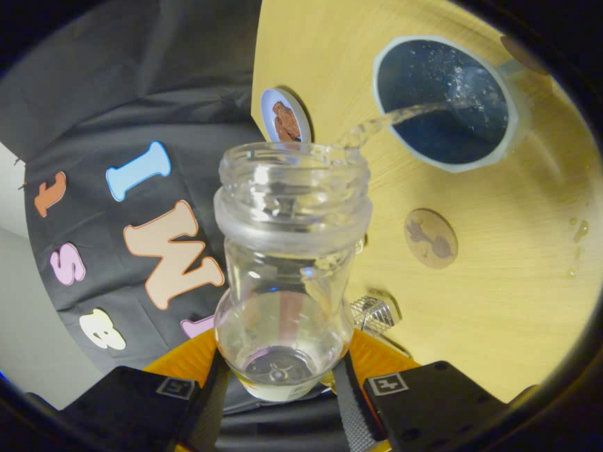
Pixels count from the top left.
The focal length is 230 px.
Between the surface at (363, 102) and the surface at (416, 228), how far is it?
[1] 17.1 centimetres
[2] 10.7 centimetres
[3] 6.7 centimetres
1
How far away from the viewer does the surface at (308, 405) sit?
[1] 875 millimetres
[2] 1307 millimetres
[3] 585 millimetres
3
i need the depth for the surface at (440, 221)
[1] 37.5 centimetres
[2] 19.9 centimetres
2
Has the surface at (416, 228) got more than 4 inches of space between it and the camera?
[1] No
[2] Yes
2
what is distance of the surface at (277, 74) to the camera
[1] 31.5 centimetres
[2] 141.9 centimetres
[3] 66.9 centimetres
1
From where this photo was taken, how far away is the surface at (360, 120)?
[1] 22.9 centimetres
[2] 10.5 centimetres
1
